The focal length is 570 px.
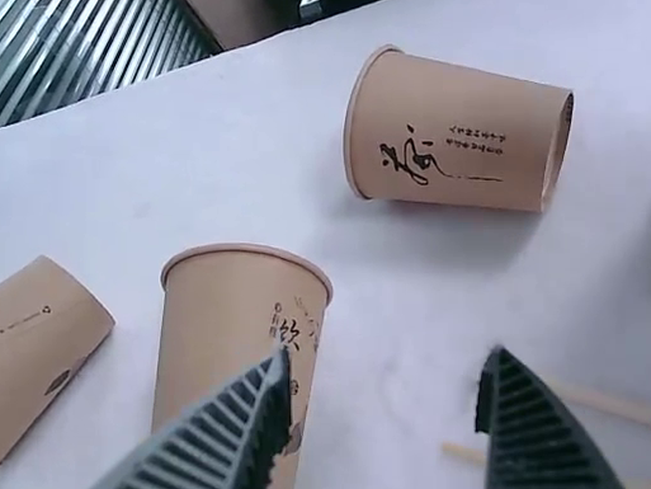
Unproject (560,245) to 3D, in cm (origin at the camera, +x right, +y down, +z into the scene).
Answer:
(10.0, 0.1, 24.6)

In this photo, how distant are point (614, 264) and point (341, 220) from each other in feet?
0.44

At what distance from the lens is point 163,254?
36.2cm

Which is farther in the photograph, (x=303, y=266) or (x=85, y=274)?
(x=85, y=274)

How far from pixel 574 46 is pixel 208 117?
0.27 meters

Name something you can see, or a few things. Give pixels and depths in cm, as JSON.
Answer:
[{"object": "upright cup", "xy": [239, 343], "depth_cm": 20.0}]

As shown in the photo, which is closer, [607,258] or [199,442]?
[199,442]

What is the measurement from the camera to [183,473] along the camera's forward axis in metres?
0.09

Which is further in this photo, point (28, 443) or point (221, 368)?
point (28, 443)

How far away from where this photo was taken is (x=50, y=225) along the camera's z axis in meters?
0.44

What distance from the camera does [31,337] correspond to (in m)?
0.27

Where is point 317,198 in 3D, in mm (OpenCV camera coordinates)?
(-4, -26, 331)

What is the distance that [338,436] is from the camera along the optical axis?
9.08 inches

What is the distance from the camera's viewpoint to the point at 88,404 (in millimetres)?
296

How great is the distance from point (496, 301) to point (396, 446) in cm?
7.3

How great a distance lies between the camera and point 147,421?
0.27m

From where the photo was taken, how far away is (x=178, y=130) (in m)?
0.46
